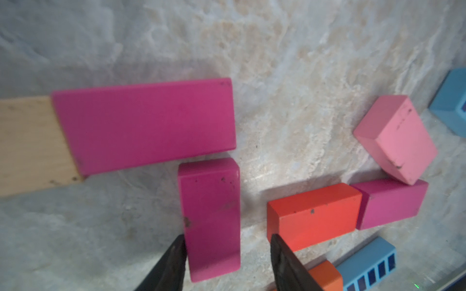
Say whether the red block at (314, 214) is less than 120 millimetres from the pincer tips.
yes

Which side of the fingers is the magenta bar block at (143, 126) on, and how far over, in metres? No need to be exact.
left 0.03 metres

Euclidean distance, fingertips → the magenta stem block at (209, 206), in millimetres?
31 millimetres

